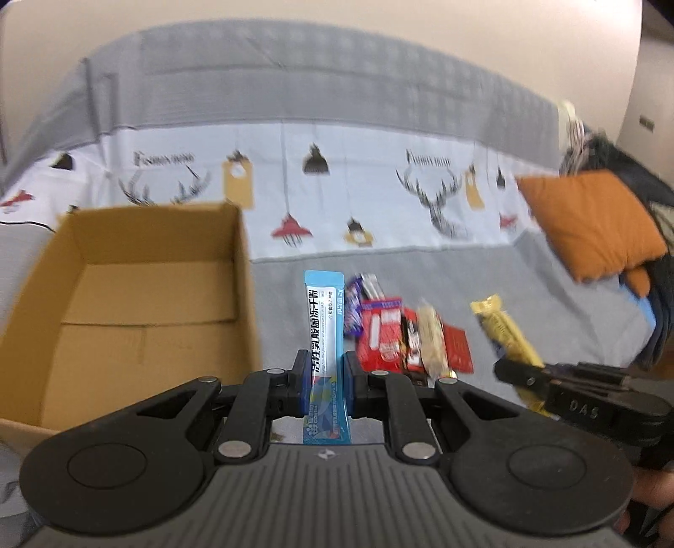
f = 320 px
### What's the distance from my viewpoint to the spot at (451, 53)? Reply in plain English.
Its depth is about 70.8 centimeters.

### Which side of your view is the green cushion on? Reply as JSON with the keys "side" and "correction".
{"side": "right", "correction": "The cushion is orange, not green."}

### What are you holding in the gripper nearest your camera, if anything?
A slim blue and white packet

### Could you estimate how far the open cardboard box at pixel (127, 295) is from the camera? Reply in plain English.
It's roughly 38.8 centimeters from the lens.

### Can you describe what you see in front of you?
A black gripper holds a slim packet in front of a grey, deer-printed cover, with an open cardboard box on the left, several small packets in the middle, and another gripper holding a yellow packet on the right.

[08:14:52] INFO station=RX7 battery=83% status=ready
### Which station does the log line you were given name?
RX7

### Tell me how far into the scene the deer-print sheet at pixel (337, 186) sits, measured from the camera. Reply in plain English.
Depth: 65.5 centimeters.

